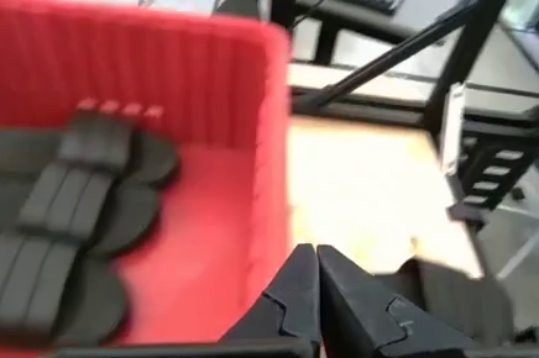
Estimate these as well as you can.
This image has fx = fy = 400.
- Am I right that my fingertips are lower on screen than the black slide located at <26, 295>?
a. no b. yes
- a. no
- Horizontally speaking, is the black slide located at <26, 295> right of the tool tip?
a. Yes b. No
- b. No
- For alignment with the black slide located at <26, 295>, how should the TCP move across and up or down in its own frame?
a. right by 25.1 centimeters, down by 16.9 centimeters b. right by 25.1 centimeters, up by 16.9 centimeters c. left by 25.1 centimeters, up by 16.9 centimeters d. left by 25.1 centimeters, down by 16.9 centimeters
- d. left by 25.1 centimeters, down by 16.9 centimeters
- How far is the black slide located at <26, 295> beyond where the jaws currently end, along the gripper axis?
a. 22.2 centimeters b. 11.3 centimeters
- a. 22.2 centimeters
